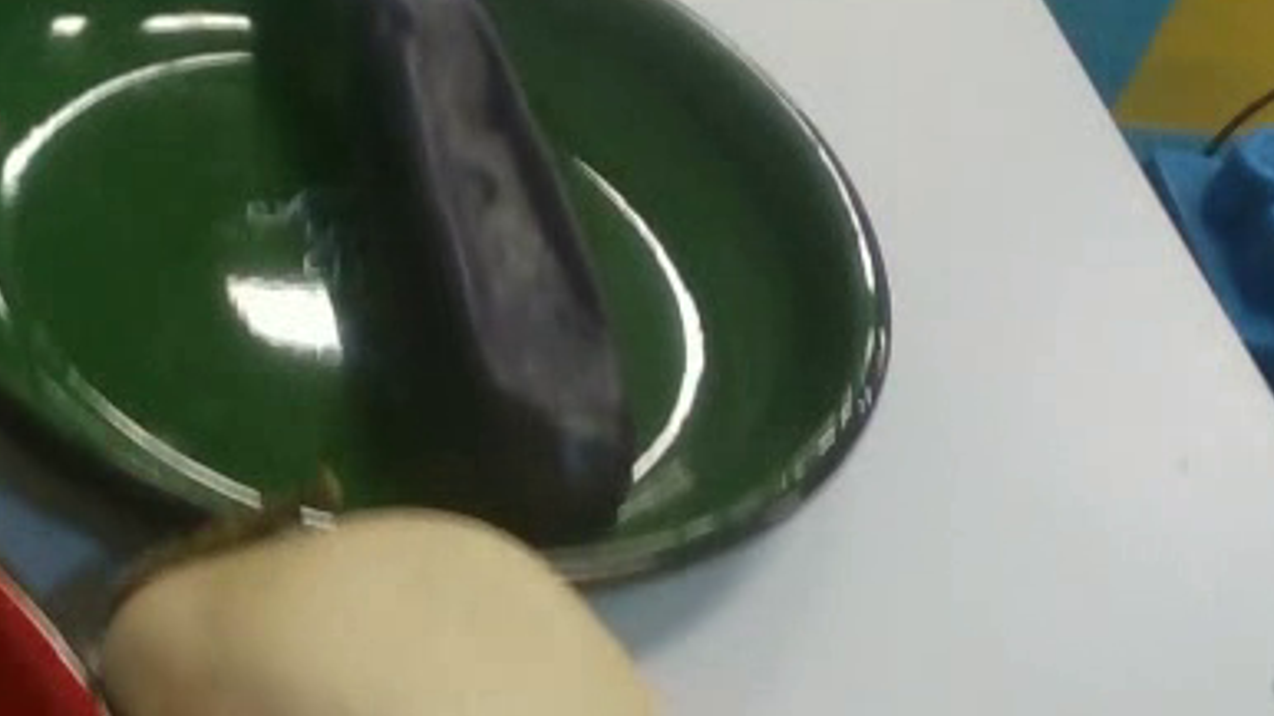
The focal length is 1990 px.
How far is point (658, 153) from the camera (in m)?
0.49
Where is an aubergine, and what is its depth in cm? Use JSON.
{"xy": [509, 311], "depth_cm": 39.1}
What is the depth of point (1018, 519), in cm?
46.0
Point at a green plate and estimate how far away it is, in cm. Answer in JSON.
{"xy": [94, 173], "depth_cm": 43.4}
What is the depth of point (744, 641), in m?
0.41
